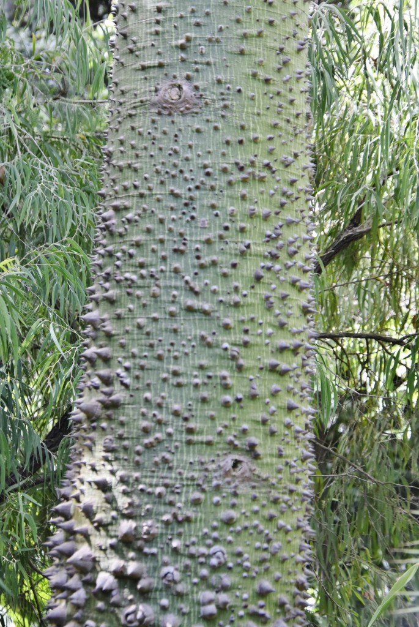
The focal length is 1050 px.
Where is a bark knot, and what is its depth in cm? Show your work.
Position in the image: (175, 98)
Edge pixels: (152, 99), (197, 97)
Span in pixels = sqrt((197 - 152)**2 + (99 - 97)**2) = 45 px
Actual span ~ 10.0 cm
Depth = focal length * actual span / span in pixels = 1050 * 10.0 / 45 = 233.3 cm
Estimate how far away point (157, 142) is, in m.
2.296
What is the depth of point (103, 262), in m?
2.319
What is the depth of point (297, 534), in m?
2.227
